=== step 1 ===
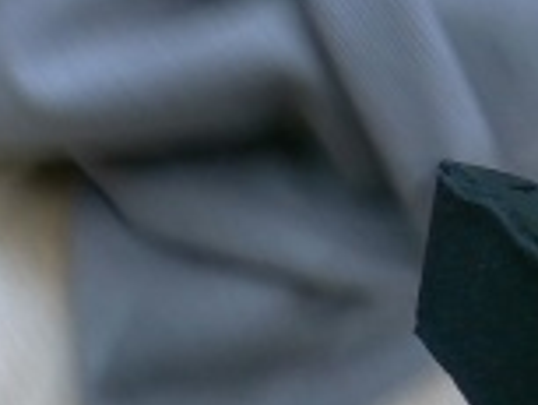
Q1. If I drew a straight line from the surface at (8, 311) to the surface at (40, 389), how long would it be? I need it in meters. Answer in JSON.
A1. {"estimate_m": 0.018}

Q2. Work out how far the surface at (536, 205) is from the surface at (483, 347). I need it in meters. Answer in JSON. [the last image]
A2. {"estimate_m": 0.018}

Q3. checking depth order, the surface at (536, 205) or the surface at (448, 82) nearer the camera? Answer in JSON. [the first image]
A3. {"estimate": "surface at (536, 205)"}

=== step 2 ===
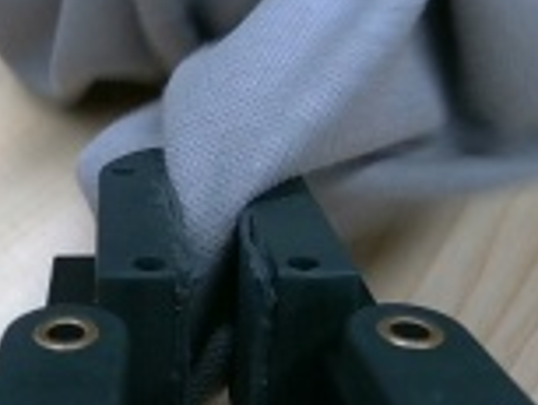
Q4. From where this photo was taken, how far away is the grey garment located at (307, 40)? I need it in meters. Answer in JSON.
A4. {"estimate_m": 0.111}

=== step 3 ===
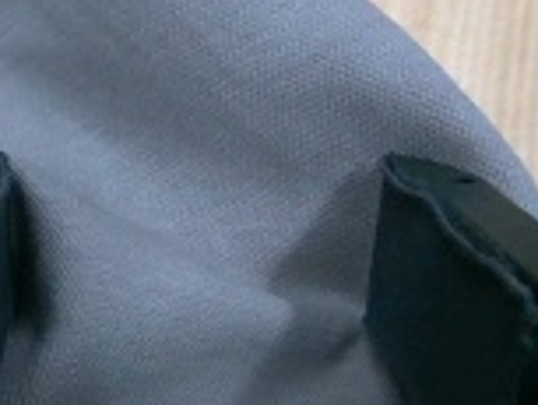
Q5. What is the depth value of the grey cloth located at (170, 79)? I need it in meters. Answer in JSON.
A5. {"estimate_m": 0.120}

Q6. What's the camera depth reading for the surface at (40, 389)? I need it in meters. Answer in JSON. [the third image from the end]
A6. {"estimate_m": 0.139}

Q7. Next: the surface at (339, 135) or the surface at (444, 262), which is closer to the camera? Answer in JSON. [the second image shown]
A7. {"estimate": "surface at (339, 135)"}

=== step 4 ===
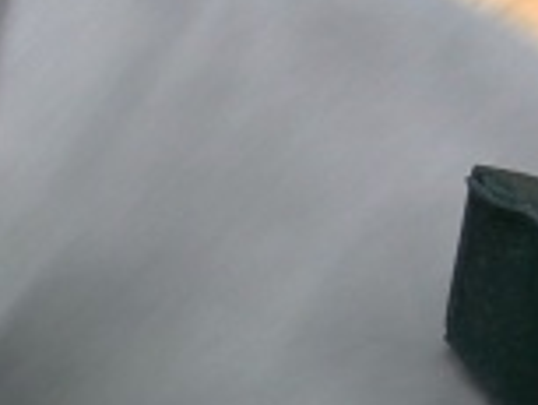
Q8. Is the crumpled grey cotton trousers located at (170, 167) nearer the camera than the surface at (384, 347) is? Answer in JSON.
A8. {"estimate": false}

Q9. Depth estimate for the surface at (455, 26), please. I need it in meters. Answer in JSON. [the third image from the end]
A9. {"estimate_m": 0.123}

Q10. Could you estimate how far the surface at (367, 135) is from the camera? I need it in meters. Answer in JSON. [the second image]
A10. {"estimate_m": 0.120}

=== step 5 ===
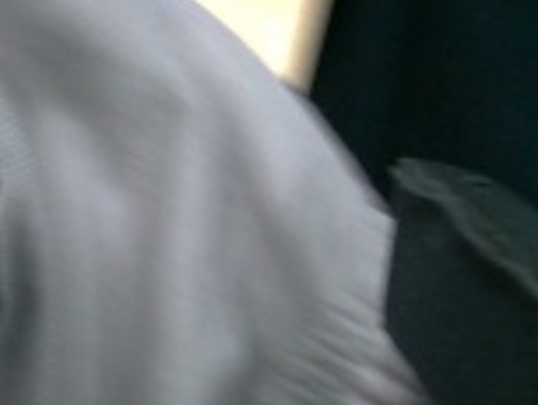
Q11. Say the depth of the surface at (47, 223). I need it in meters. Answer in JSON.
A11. {"estimate_m": 0.131}

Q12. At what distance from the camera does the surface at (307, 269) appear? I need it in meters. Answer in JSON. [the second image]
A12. {"estimate_m": 0.089}

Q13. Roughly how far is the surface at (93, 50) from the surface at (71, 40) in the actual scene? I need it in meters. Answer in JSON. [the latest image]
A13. {"estimate_m": 0.005}

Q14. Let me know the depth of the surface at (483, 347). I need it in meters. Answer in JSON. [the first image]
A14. {"estimate_m": 0.097}

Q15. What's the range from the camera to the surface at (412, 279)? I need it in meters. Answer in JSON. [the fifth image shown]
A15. {"estimate_m": 0.101}

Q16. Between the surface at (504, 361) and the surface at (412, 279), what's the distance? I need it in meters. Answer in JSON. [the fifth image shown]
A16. {"estimate_m": 0.020}

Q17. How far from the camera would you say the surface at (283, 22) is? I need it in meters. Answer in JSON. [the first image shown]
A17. {"estimate_m": 0.146}

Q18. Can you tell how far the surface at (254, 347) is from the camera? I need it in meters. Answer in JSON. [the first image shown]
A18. {"estimate_m": 0.146}

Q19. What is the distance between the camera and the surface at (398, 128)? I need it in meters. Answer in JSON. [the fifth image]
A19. {"estimate_m": 0.179}

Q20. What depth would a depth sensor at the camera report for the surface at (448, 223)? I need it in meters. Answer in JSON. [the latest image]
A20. {"estimate_m": 0.094}

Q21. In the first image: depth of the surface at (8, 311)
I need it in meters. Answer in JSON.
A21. {"estimate_m": 0.146}

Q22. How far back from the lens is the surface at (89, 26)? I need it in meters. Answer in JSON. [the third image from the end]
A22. {"estimate_m": 0.122}

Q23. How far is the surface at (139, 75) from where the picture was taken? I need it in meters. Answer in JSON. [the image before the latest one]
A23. {"estimate_m": 0.143}

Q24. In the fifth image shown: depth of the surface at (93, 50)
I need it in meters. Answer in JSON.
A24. {"estimate_m": 0.143}

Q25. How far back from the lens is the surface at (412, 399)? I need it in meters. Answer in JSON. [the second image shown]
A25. {"estimate_m": 0.070}

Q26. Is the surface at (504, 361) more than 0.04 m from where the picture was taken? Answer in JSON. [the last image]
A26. {"estimate": true}

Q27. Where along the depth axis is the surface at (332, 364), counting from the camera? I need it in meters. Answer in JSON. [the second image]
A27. {"estimate_m": 0.085}

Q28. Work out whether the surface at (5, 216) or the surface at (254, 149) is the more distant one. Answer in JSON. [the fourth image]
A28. {"estimate": "surface at (254, 149)"}

